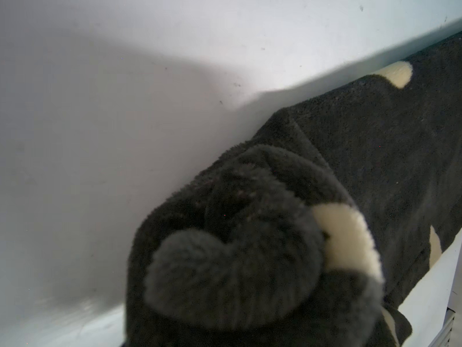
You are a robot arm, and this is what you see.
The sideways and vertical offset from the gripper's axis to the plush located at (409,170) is 0.160 meters to the right and 0.012 meters up.
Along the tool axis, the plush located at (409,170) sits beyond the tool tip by 0.087 meters.
